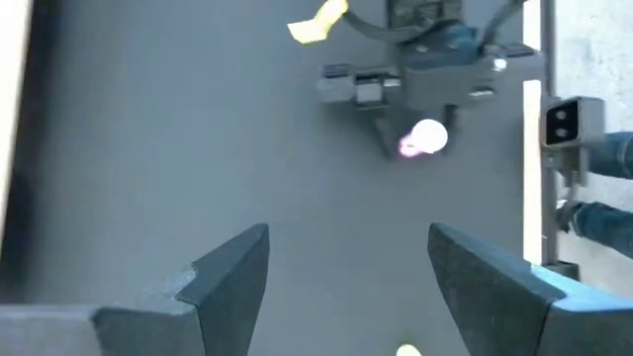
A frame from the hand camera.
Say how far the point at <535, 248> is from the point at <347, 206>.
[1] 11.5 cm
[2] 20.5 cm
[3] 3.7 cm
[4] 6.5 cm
2

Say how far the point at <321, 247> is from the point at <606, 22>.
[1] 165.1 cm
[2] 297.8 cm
1

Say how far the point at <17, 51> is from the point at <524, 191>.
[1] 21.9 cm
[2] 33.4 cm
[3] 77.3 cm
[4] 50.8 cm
4

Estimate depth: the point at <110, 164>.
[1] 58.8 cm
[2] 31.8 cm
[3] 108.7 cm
2

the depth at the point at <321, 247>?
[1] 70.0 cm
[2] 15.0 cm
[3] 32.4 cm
3

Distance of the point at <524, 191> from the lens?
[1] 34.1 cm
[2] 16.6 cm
1

